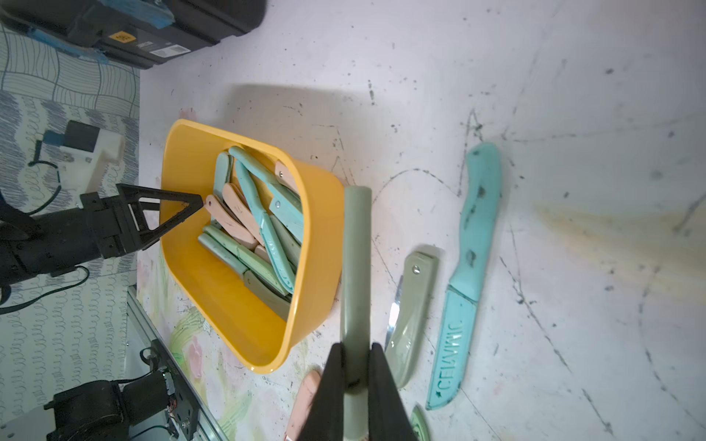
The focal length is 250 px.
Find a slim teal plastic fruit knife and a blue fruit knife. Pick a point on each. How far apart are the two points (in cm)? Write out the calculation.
Slim teal plastic fruit knife: at (464, 288), depth ≈ 15.2 cm
Blue fruit knife: at (273, 245), depth ≈ 24.6 cm
Difference in the image plane ≈ 14.7 cm
Depth difference = 24.6 - 15.2 = 9.4 cm
Total distance = √(difference in the image plane² + depth difference²) = √(14.7² + 9.4²) = 17.4 cm
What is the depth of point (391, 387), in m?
0.071
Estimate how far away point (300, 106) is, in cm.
24.1
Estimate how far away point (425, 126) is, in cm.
17.1
